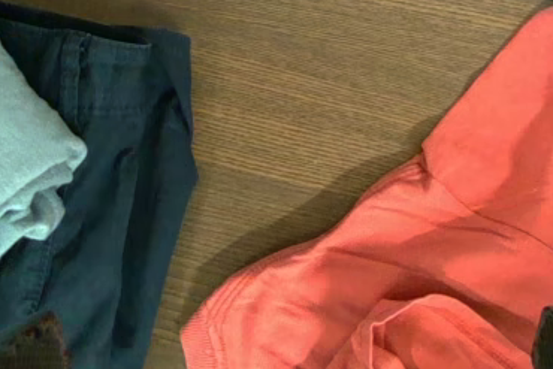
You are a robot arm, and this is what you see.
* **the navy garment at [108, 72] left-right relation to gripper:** left
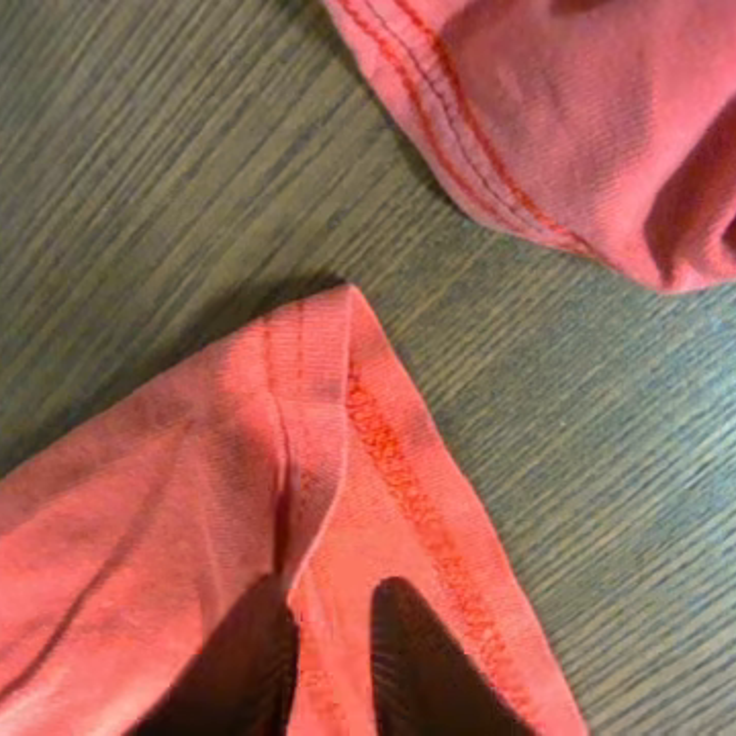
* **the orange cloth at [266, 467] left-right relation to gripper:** left
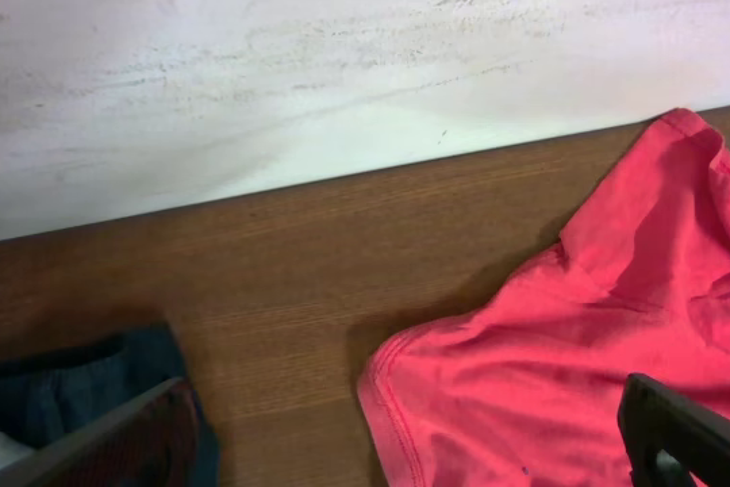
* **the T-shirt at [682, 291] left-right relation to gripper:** right
